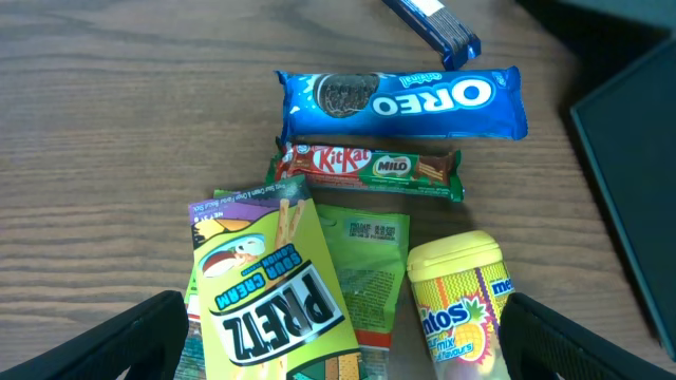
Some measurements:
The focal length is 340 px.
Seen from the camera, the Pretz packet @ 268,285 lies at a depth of 19.7cm.
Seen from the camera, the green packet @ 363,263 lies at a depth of 23.2cm.
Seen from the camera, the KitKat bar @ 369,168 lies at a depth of 24.0cm.
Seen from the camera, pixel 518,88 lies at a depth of 25.0cm.
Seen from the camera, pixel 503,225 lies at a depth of 25.1cm.
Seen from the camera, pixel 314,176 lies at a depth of 24.1cm.
